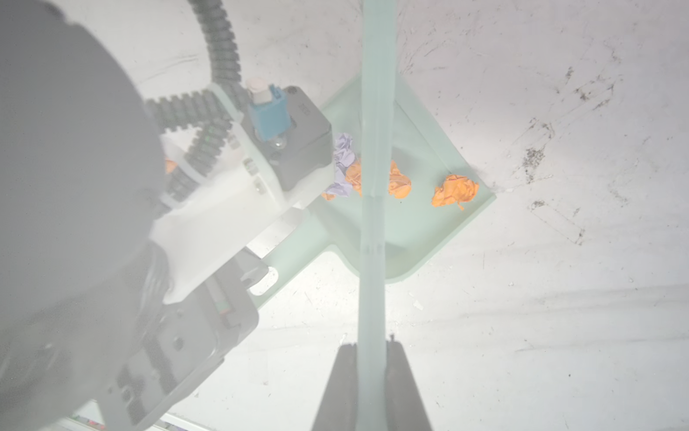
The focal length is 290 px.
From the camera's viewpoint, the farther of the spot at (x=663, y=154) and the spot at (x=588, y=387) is the spot at (x=588, y=387).
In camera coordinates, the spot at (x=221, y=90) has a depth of 9 centimeters.
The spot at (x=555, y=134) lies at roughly 22 centimeters from the camera.
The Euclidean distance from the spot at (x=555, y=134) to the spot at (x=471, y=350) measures 19 centimeters.
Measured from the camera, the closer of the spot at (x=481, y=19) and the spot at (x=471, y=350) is the spot at (x=481, y=19).
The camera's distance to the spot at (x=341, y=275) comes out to 27 centimeters.
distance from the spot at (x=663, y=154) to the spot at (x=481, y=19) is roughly 18 centimeters
